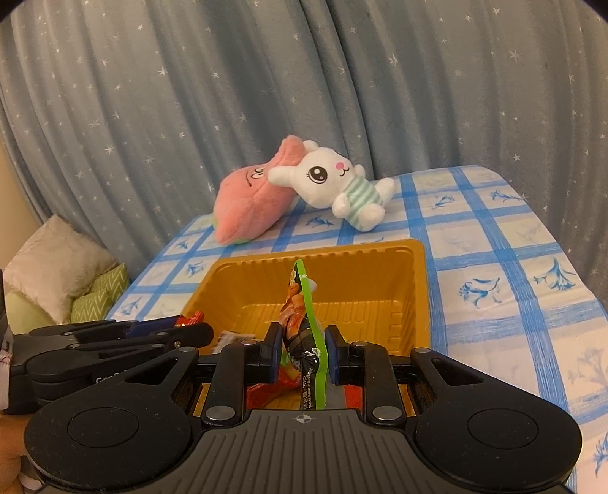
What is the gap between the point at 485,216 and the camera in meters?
0.377

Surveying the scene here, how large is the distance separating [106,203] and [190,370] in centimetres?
115.2

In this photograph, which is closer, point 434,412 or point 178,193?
point 434,412

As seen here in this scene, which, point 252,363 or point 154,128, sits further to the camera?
point 154,128

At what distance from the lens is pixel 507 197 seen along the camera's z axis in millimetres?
396

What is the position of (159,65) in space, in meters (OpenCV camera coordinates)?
(-0.378, -0.518, 0.543)

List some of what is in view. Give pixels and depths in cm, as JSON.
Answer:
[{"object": "pink plush", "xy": [247, 201], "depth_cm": 47.5}, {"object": "golden plastic tray", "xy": [418, 288], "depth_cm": 23.1}, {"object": "green-edged snack packet", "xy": [300, 304], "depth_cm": 14.6}, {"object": "white rabbit plush", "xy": [342, 186], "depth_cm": 41.4}]

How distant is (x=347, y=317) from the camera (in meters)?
0.316

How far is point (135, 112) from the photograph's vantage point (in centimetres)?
64.4

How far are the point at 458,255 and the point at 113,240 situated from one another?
121.1 centimetres

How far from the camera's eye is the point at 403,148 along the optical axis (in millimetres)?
573

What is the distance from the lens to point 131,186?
2.615ft

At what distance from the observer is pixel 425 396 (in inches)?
2.69

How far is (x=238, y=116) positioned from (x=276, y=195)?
12.93 inches

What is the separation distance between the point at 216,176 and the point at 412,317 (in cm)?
68.7

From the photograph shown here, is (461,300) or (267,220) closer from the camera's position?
(461,300)

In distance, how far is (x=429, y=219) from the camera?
0.422 m

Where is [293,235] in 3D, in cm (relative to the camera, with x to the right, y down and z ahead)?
(-1.8, -5.0, 51.4)
